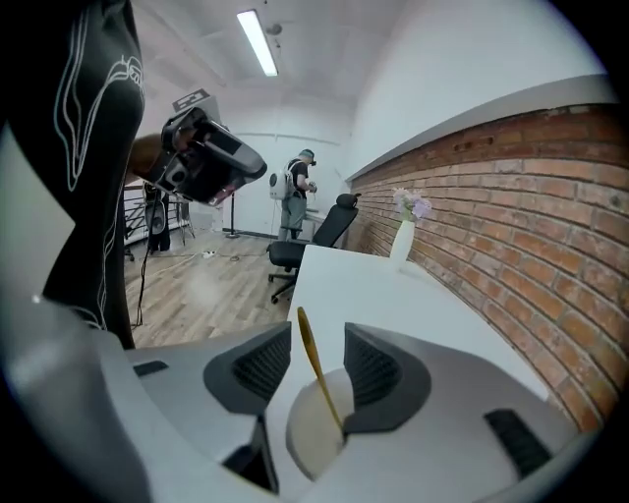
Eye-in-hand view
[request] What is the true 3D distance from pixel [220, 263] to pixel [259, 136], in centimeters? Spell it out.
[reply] two hundred sixty centimetres
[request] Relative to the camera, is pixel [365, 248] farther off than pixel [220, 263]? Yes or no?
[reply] no
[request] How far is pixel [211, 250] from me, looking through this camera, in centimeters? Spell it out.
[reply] two hundred twenty-five centimetres
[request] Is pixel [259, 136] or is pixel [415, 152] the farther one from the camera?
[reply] pixel [259, 136]
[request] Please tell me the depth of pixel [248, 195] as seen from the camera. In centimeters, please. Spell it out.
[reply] two hundred ninety-one centimetres
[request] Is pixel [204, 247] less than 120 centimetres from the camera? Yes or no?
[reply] no
